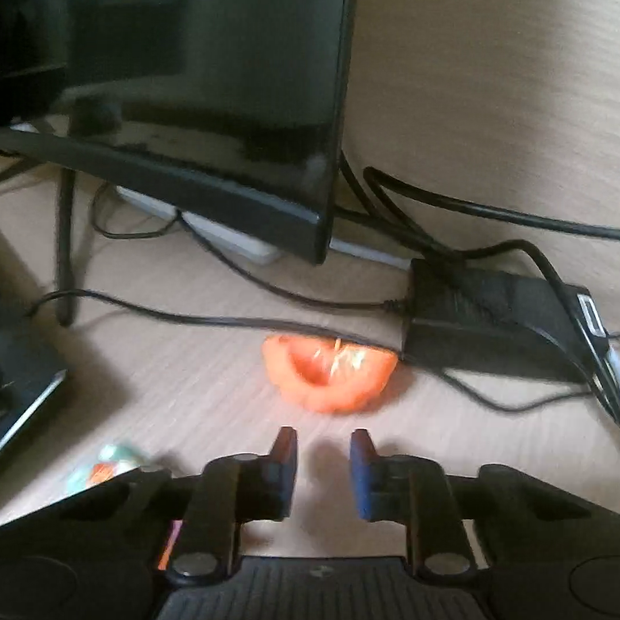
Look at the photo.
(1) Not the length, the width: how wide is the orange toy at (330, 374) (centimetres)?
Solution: 3.5 cm
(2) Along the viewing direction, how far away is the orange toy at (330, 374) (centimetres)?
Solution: 19.4 cm
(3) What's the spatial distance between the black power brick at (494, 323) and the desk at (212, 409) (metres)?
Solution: 0.142 m
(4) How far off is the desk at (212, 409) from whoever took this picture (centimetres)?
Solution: 19.8 cm
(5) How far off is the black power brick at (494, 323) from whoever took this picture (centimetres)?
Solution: 19.7 cm
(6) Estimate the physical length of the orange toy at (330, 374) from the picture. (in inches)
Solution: 2.2 in
